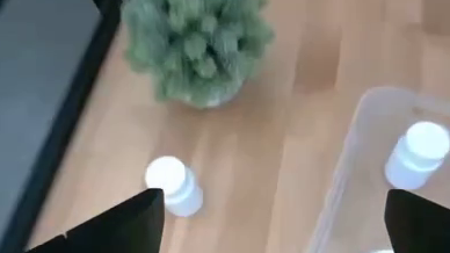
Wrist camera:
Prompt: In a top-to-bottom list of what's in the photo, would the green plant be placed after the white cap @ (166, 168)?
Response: No

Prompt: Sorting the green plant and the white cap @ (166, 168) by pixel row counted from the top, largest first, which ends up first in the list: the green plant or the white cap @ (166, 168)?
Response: The white cap

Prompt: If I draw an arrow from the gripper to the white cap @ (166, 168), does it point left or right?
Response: Left

